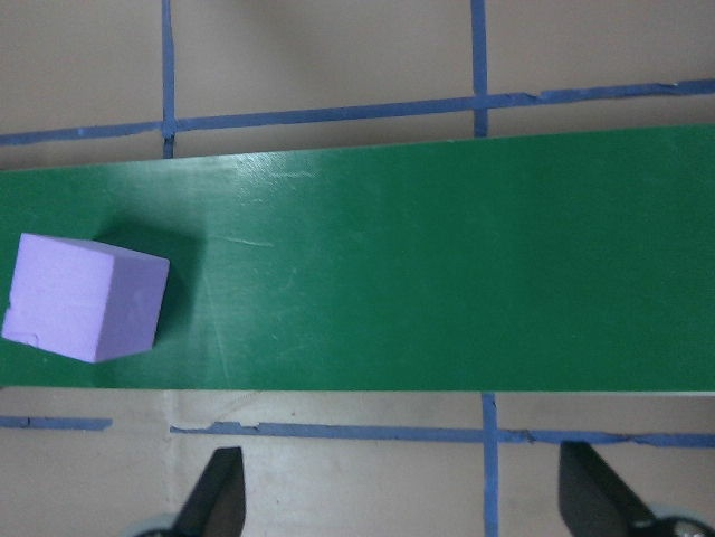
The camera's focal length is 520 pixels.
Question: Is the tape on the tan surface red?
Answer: No, the tape is blue.

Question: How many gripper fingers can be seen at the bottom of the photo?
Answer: Two gripper fingers can be seen.

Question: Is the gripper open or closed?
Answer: The gripper is open.

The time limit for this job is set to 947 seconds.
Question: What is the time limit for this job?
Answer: The time limit is 947 seconds.

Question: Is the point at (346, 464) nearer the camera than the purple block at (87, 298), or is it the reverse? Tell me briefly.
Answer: The purple block at (87, 298) is closer.

